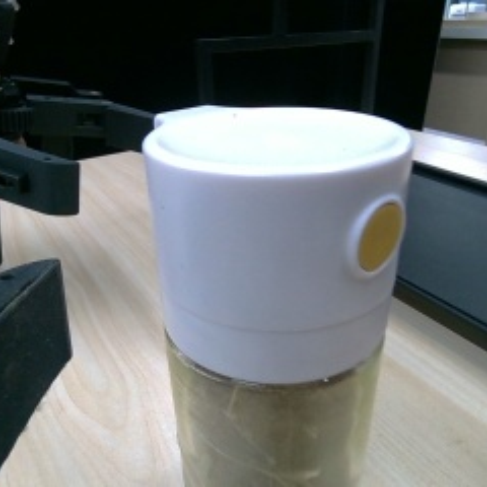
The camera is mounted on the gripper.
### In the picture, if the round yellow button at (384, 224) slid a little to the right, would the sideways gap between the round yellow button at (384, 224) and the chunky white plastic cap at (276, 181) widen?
Yes

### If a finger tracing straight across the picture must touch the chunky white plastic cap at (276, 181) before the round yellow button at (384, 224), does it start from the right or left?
Left

